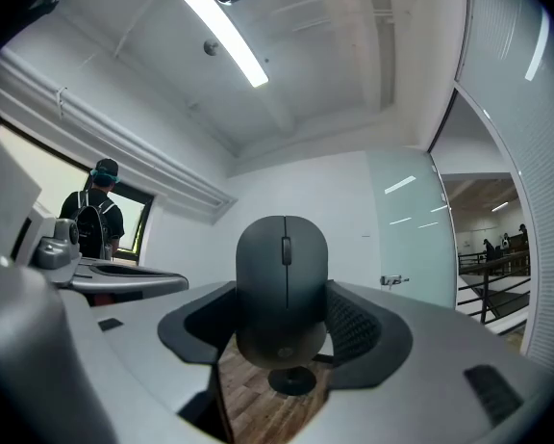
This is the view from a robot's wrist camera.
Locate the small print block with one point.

No small print block in this image

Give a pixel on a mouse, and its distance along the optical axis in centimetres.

(282, 291), 10 cm

